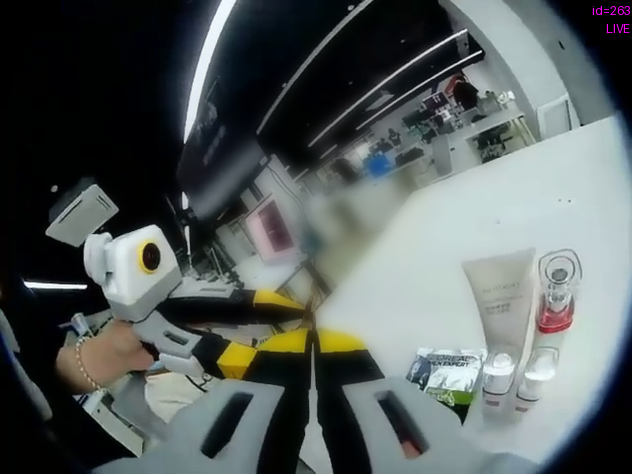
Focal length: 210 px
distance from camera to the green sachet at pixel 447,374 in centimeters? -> 19.1 cm.
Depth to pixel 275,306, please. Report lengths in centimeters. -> 16.7 cm.
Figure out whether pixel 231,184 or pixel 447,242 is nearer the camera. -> Pixel 447,242.
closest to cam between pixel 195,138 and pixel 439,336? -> Pixel 439,336.
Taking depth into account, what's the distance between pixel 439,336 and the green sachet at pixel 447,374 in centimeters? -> 7.8 cm.
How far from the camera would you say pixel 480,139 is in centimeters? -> 222.1 cm.
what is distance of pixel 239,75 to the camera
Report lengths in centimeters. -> 190.9 cm.
